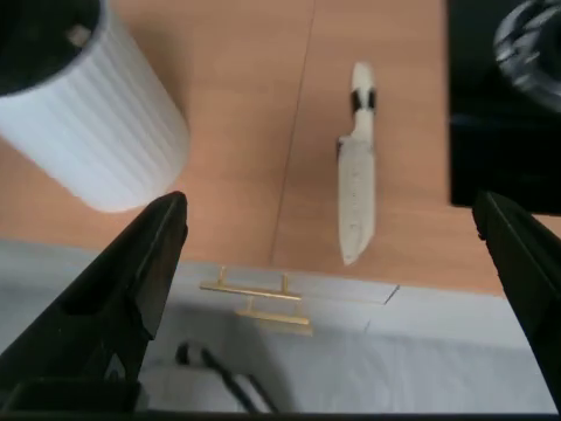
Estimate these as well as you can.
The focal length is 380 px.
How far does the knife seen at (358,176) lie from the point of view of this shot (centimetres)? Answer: About 44.2 cm from the camera.
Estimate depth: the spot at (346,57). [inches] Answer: Roughly 21.1 in.
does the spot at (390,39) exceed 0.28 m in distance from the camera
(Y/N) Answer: Y
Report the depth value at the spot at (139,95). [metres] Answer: Close to 0.365 m.
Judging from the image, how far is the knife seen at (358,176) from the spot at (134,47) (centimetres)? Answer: Around 26.5 cm.
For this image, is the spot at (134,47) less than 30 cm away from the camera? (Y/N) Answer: N
